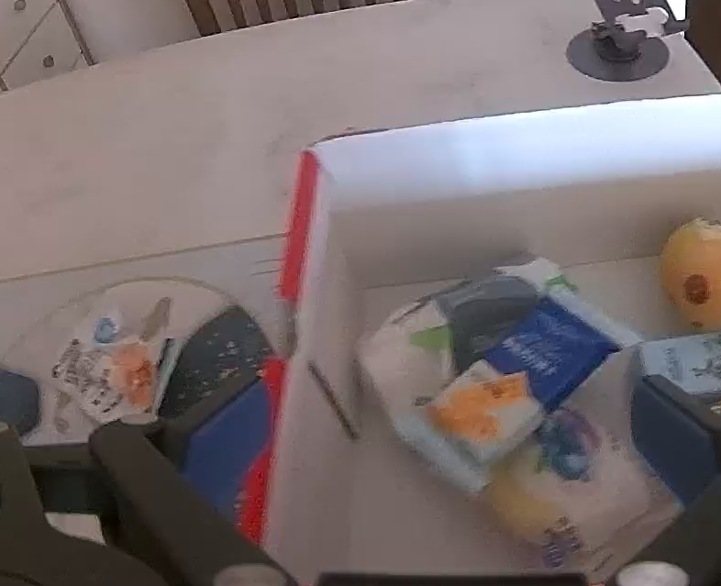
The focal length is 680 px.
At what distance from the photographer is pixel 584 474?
25.6cm

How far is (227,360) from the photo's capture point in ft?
1.301

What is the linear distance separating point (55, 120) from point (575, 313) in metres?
0.569

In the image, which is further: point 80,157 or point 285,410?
point 80,157

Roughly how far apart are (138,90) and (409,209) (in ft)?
1.311

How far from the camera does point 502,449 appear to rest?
0.256 m

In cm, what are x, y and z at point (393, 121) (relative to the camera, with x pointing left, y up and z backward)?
(-2.3, 12.7, -49.8)

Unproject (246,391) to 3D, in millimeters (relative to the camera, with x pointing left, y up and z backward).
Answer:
(22, -19, -128)

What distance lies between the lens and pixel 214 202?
0.491 metres

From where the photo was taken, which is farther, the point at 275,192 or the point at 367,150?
the point at 275,192

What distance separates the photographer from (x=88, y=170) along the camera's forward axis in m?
0.563

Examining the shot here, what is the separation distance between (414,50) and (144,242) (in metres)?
0.274

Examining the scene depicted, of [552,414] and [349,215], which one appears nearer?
[552,414]

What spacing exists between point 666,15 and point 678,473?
435 mm

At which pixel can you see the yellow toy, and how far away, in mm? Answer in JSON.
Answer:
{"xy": [708, 274], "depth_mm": 275}

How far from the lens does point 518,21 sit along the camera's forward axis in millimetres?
550

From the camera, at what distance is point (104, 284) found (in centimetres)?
46.5

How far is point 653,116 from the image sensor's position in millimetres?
292
